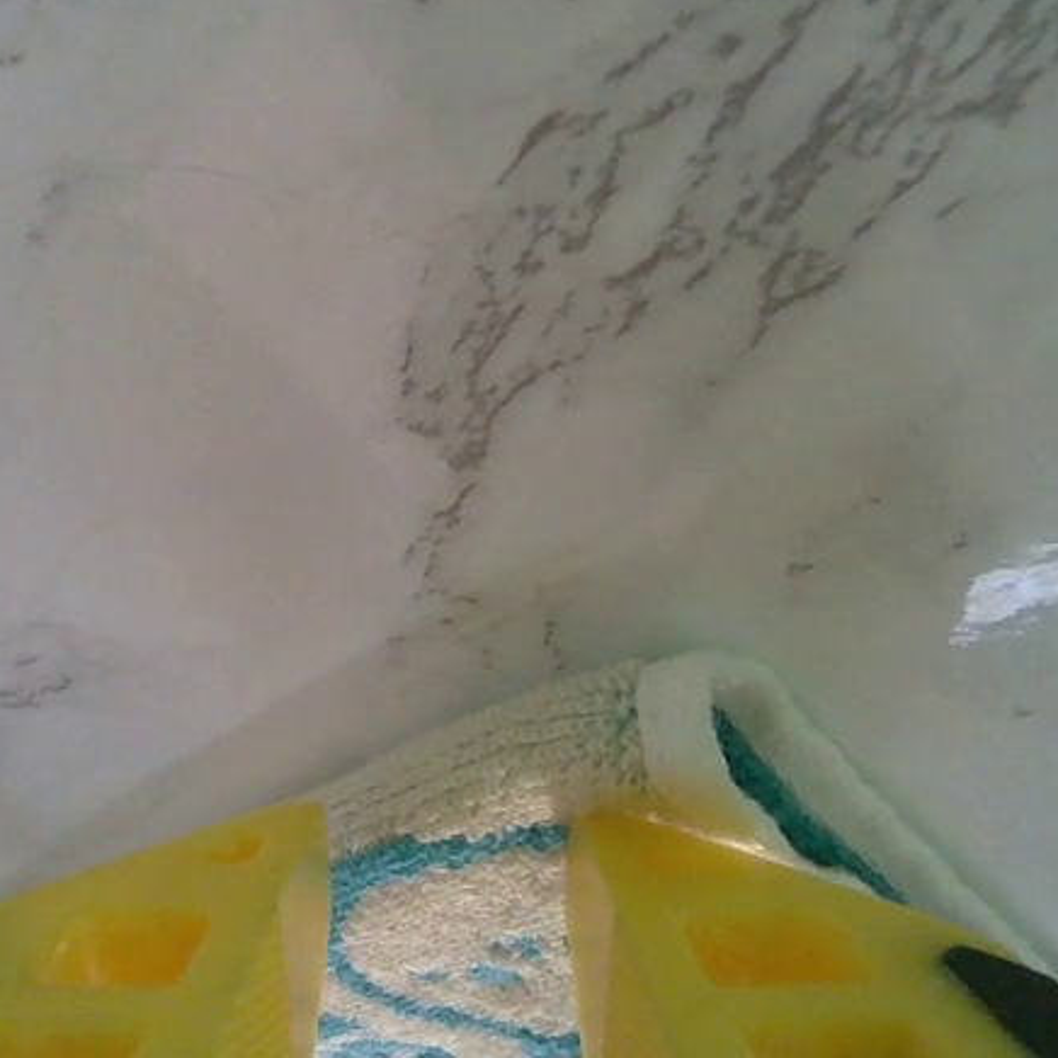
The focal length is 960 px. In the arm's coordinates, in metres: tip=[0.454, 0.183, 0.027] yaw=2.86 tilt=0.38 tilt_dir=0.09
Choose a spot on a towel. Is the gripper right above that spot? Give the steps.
Towel: at (452, 826)
Where the gripper would land: (473, 797)
Offset right in the image ≈ -0.002 m
Offset up in the image ≈ -0.005 m
Image right, in the arm's axes = (cos(yaw), sin(yaw)) = (cos(2.86), sin(2.86)) = (-0.961, 0.278)
Image up, in the arm's axes = (-sin(yaw), cos(yaw)) = (-0.278, -0.961)
Move = offset right × image right + offset up × image up = -0.002 × (-0.961, 0.278) + (-0.005) × (-0.278, -0.961) = (0.003, 0.004) m
Goal = tip + move = (0.454, 0.183) + (0.003, 0.004) = (0.457, 0.187) m
Length of the move = √(0.003² + 0.004²) = 0.005 m
Lined up (within 0.02 m)? 0.005 < 0.02, so yes
